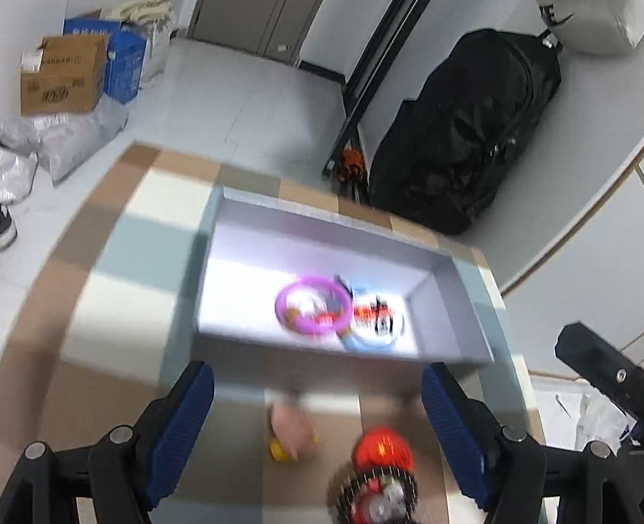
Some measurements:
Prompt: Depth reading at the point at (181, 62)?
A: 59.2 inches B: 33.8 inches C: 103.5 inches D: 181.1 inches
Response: A

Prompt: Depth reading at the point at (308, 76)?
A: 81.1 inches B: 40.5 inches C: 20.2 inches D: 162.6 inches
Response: A

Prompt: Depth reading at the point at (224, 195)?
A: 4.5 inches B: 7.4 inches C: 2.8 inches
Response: B

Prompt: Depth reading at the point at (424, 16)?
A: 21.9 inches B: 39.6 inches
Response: B

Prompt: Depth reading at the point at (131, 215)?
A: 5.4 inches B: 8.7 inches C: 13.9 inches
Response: B

